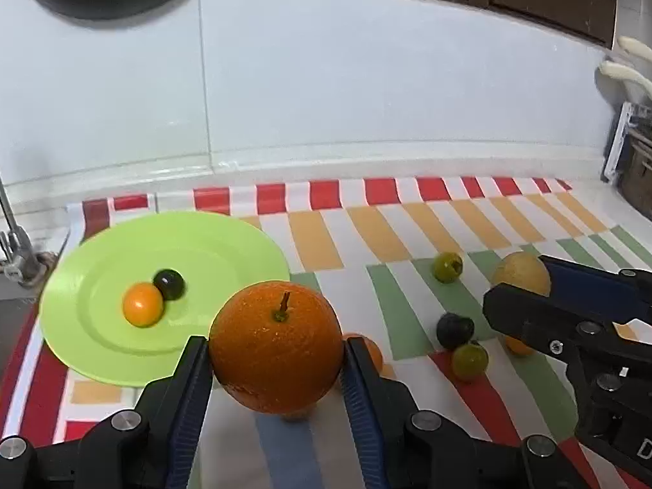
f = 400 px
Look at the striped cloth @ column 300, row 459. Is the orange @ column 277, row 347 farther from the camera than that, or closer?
Closer
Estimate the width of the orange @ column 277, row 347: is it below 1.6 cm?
No
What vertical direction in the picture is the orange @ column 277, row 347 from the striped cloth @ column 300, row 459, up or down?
Up
